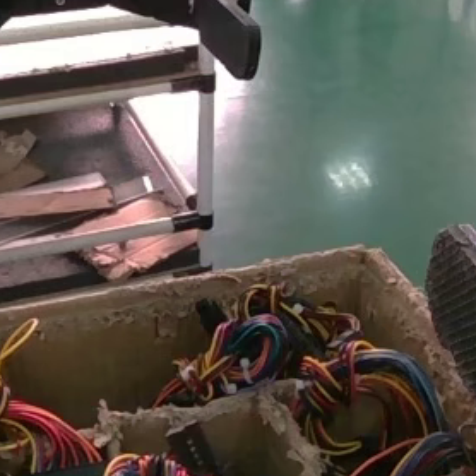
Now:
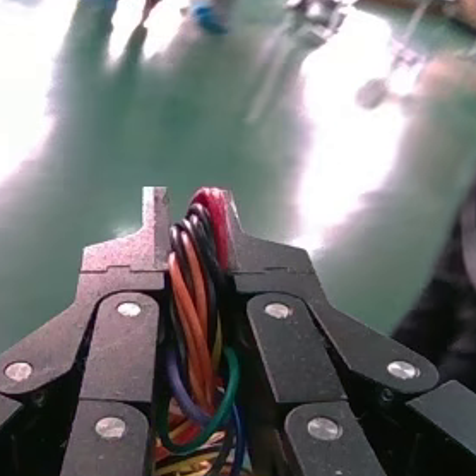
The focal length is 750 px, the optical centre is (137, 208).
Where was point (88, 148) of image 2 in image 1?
[296, 73]
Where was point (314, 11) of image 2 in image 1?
out of view
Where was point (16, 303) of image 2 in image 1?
[268, 228]
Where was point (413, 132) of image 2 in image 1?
out of view
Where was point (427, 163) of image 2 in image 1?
out of view
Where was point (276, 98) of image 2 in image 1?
out of view
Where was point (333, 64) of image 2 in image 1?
out of view
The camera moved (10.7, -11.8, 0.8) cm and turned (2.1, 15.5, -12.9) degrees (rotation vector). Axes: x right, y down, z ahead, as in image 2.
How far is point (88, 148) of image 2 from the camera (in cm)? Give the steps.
Same point in image 1: (296, 73)
Lens distortion: small
With the camera's turn undone = (296, 73) rotated by (-2.1, -15.5, 12.9) degrees = (114, 119)
Disparity in y = 119 - 148 = -29 px
Pixels from centre = 119 - 208 = -89 px
Depth = (focal length * move down - pixels from centre * move ahead) / disparity = (750 * (-11.8) - (-89) * 0.8) / (-29) = (-8850 - (-71.2)) / (-29) = -8778.8 / (-29) = 302.7 cm
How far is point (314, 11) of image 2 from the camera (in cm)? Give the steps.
Same point in image 1: out of view, so can't triangulate
Depth ~ 590.9 cm
